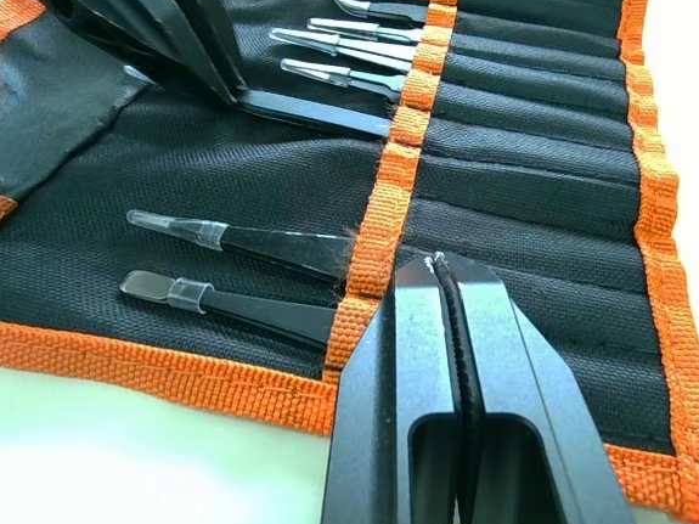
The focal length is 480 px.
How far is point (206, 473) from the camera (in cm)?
9.1
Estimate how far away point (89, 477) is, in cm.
9.0
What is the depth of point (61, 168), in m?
0.126
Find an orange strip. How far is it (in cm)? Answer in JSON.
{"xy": [373, 253], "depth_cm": 11.4}
